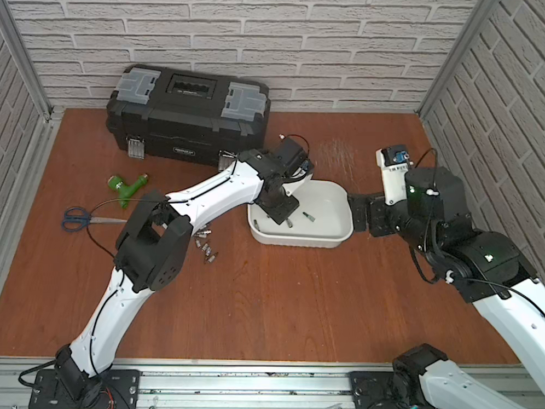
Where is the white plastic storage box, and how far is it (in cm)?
(323, 218), 98.4 cm
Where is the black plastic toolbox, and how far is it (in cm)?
(156, 113), 98.2 cm
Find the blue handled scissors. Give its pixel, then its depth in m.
(75, 218), 0.987 m
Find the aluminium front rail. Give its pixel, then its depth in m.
(202, 406), 0.741 m
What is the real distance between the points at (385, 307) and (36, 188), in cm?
90.1
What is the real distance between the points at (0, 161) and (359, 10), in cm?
99.6
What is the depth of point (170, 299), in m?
0.872
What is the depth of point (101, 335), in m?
0.619
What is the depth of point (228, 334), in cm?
82.8
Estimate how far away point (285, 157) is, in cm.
76.4
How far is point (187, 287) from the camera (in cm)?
88.4
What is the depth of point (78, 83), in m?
1.187
